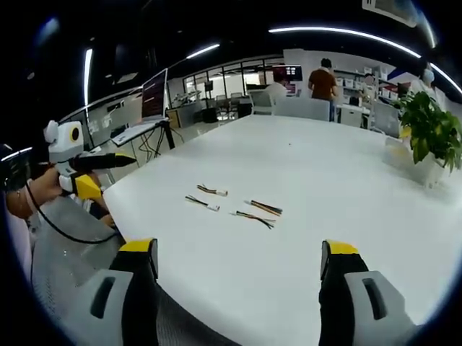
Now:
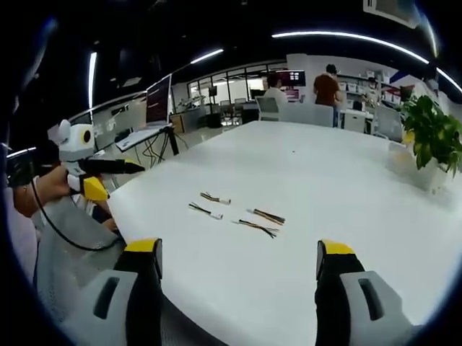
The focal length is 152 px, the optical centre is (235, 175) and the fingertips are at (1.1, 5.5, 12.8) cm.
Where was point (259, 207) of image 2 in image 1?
[256, 199]
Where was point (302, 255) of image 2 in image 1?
[301, 247]
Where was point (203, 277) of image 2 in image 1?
[201, 270]
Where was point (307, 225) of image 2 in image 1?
[304, 216]
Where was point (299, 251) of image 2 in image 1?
[297, 243]
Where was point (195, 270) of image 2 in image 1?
[192, 263]
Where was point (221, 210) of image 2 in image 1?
[218, 201]
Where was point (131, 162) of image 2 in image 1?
[123, 155]
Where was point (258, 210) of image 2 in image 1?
[255, 202]
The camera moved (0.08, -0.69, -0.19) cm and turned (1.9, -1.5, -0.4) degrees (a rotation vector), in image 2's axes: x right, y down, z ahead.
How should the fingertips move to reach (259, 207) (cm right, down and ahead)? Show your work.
Match in image 1: (256, 199)
Lens distortion: small
With the camera's turn undone = (256, 199) rotated by (-1.9, 1.5, 0.4) degrees = (260, 204)
Disparity in y = 204 - 207 = -3 px, too small to triangulate
Estimated depth ≈ 32.4 cm
Right of the camera ≈ 5.3 cm
Down from the camera ≈ 7.2 cm
Offset = (right, down, depth) - fingertips = (5.3, 7.2, 32.4) - (1.1, 5.5, 12.8) = (4.2, 1.7, 19.6) cm
Between the fingers? no
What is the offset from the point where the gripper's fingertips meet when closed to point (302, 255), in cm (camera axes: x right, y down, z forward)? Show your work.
Match in image 1: (301, 247)
Lens distortion: too large to triangulate
Estimated depth ≈ 20.6 cm
Right of the camera ≈ 11.0 cm
Down from the camera ≈ 13.2 cm
Offset = (right, down, depth) - fingertips = (11.0, 13.2, 20.6) - (1.1, 5.5, 12.8) = (9.9, 7.7, 7.8) cm
Between the fingers? no
